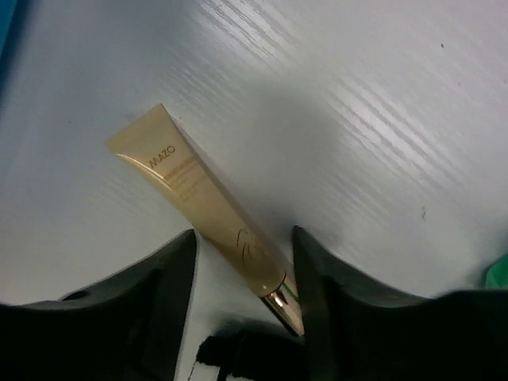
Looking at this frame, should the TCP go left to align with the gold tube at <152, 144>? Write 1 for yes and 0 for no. 1
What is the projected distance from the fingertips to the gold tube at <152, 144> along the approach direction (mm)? roughly 24 mm
